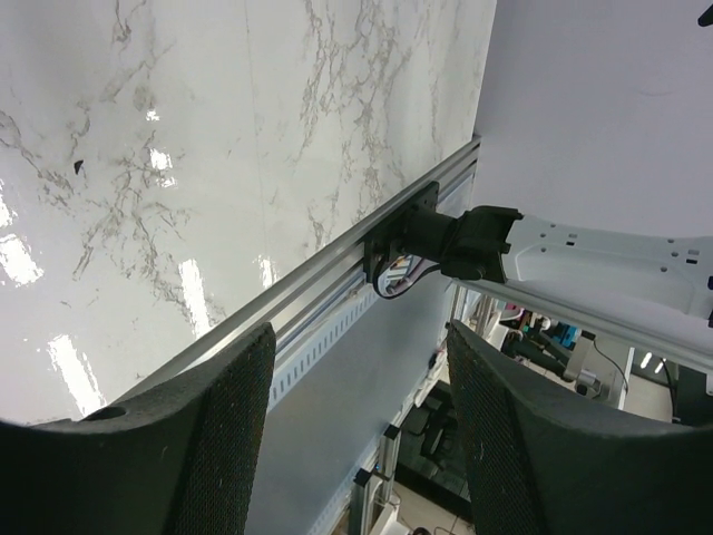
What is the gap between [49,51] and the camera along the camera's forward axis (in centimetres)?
18.0

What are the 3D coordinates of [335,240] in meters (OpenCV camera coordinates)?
(-0.028, -0.031, 0.454)

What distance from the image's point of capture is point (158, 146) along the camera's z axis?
238 mm

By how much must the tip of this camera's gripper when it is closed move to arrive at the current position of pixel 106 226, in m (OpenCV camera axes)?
(-0.133, -0.041, 0.077)

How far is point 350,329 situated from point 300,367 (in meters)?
0.107

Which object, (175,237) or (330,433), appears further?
(330,433)

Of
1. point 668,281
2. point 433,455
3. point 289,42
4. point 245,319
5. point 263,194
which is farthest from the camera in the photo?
point 433,455

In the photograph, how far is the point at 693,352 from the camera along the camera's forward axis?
2.463 feet

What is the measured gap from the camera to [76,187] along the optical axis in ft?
0.679

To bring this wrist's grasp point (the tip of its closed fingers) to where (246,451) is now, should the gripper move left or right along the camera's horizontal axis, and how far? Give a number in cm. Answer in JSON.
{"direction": "left", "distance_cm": 2.8}

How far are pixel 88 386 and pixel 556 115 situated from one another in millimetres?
732

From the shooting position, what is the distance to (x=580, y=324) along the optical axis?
32.75 inches

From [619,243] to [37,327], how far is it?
47.6cm

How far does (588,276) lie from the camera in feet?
1.481

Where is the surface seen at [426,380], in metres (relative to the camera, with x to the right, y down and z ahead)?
(0.149, 0.264, 1.038)

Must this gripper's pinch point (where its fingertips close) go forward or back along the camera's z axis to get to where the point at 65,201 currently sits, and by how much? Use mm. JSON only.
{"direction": "forward", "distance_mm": 55}

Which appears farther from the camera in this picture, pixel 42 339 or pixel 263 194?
pixel 263 194

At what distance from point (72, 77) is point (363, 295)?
0.397 m

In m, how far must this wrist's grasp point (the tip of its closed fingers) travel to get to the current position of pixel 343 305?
0.359

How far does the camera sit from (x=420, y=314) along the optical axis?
0.816 m

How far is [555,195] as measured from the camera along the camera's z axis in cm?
77.2

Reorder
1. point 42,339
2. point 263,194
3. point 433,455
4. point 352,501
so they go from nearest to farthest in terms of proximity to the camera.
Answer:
point 42,339 < point 263,194 < point 352,501 < point 433,455

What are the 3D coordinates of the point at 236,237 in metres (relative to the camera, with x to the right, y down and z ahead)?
(-0.092, -0.023, 0.317)

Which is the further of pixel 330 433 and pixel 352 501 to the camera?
pixel 352 501

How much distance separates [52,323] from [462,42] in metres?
0.557

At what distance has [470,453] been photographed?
0.111 metres

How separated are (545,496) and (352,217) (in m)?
0.409
